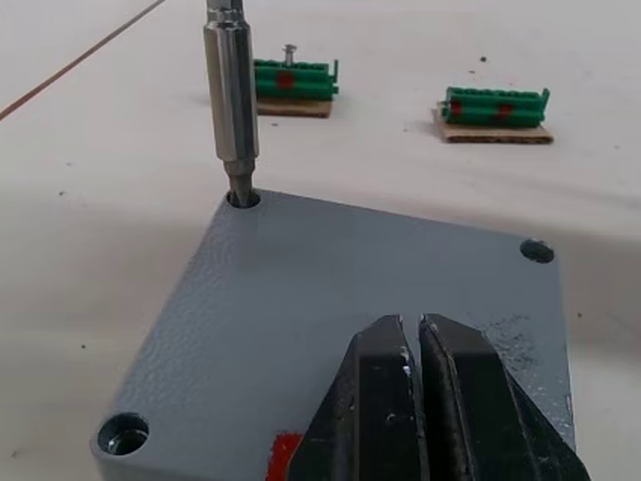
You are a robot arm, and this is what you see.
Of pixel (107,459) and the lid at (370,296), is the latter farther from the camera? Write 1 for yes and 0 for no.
1
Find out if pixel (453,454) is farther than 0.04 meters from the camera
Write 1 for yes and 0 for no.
1
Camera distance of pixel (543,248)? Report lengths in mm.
Approx. 133 millimeters.
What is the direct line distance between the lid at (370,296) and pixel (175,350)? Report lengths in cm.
Approx. 3.9 centimeters.
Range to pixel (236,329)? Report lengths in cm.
Approx. 10.9 centimeters.
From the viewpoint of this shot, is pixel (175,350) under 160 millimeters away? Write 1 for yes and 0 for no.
1
